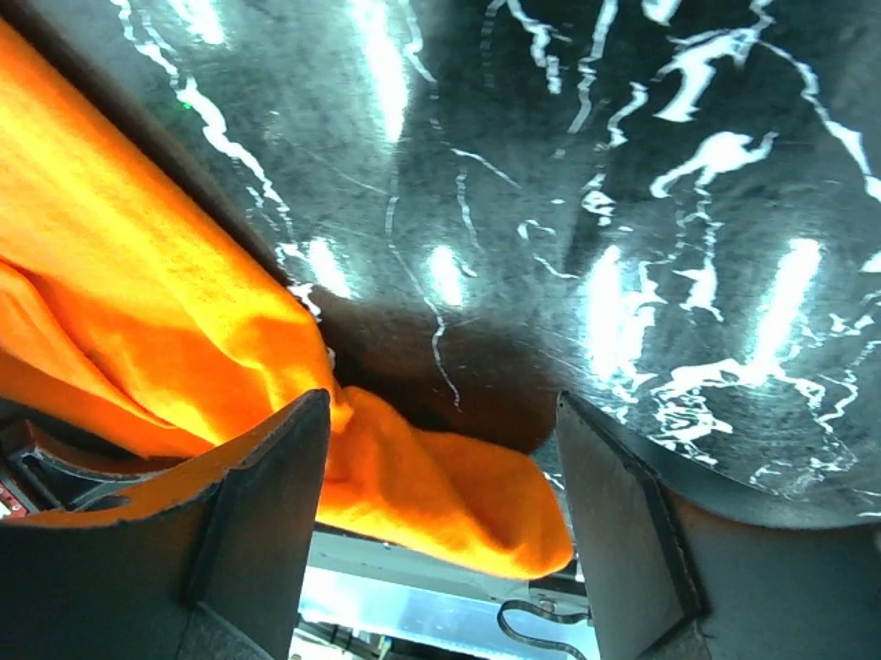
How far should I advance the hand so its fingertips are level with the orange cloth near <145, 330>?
~5cm.
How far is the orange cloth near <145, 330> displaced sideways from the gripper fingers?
Left: 11cm.
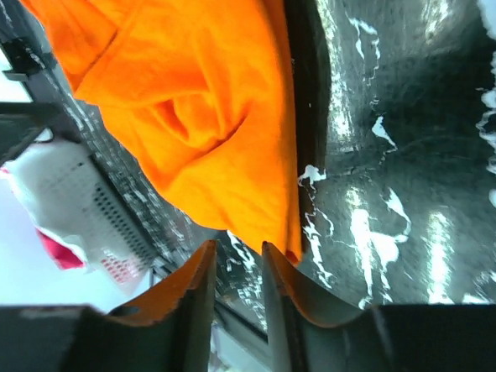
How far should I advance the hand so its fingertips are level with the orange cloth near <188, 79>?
~7cm.
